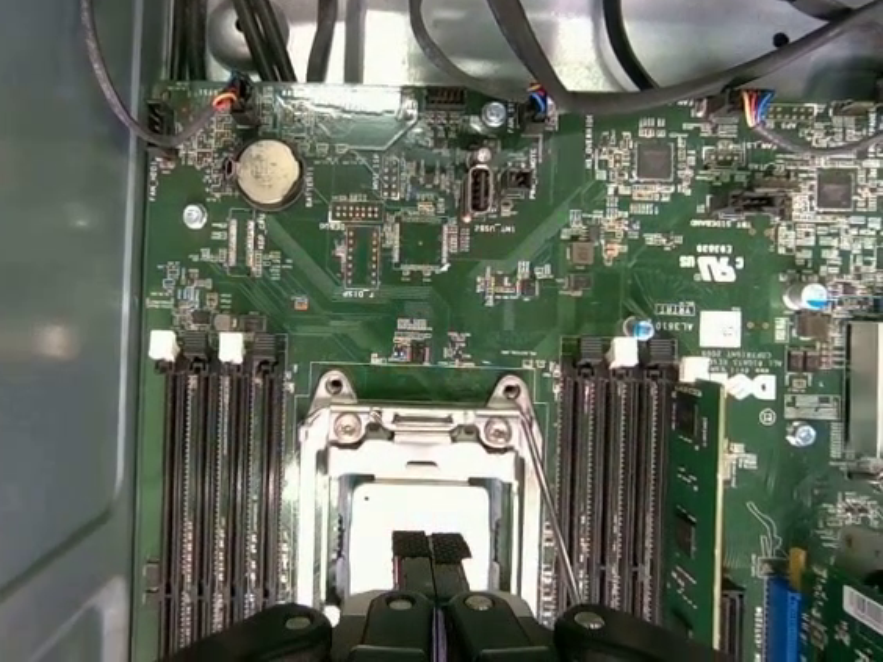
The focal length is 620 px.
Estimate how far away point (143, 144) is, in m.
0.196
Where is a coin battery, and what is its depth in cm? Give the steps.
Pixel: (268, 172)
Edge pixels: (252, 142), (285, 207)
Span in the image = sqrt((285 - 252)**2 + (207 - 142)**2) = 73 px
Real span ~ 2.3 cm
Depth = focal length * real span / span in the image = 620 * 2.3 / 73 = 19.5 cm
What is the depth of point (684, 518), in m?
0.178
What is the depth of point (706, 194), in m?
0.197
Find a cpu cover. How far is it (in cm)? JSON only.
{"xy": [323, 460], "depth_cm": 19.3}
